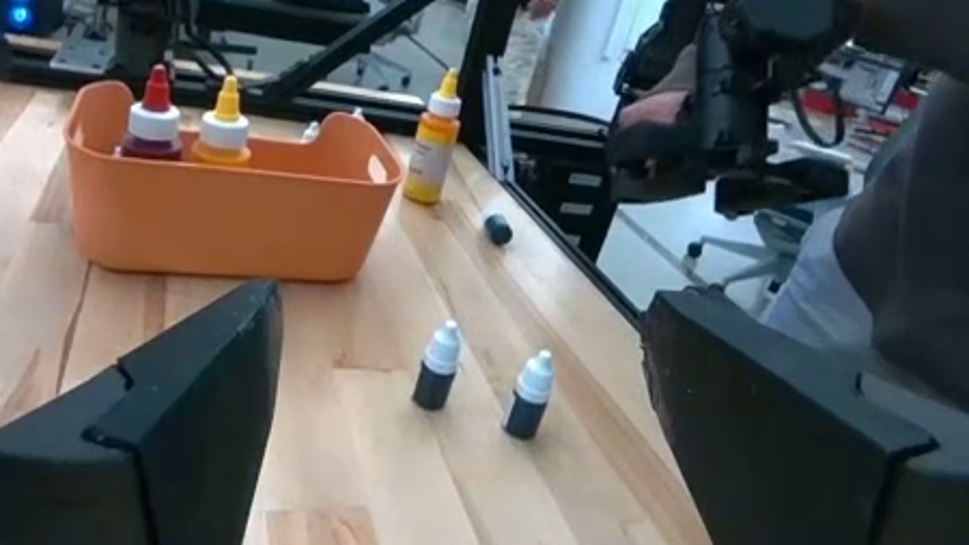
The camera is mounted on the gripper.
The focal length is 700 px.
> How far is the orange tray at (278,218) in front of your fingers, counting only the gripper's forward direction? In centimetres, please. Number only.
30.5
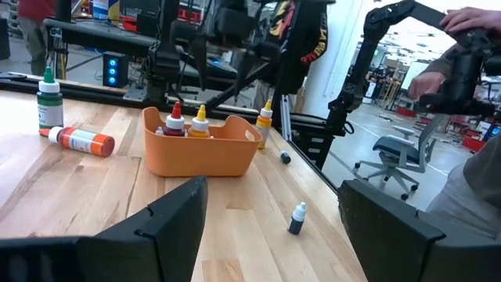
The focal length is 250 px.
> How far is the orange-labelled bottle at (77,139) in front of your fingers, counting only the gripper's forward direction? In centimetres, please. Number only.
30.5
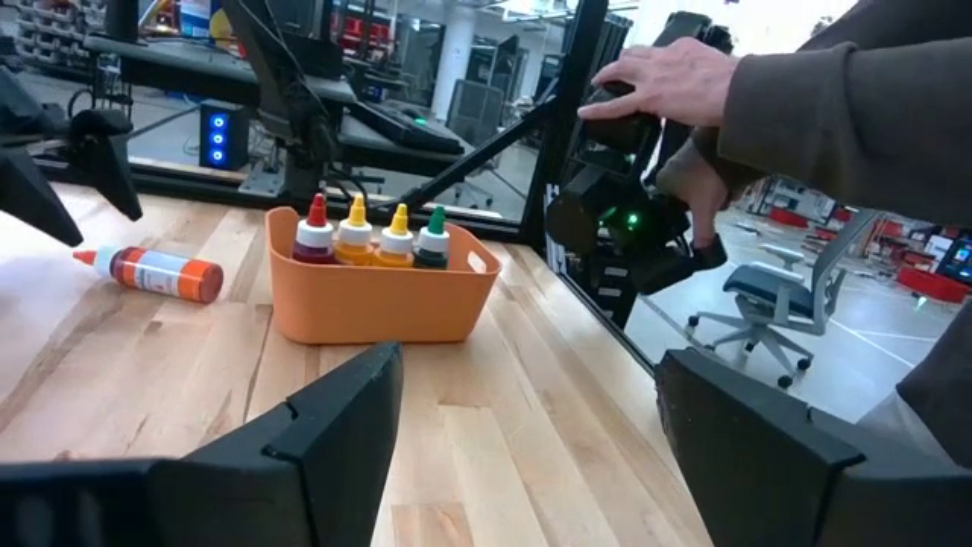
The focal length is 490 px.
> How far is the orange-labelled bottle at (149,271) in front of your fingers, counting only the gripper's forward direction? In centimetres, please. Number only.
30.5
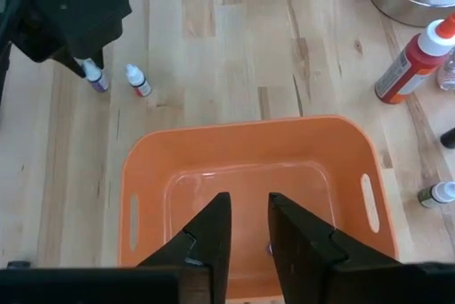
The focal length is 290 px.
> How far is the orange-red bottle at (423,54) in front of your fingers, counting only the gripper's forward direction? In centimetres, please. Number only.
17.5
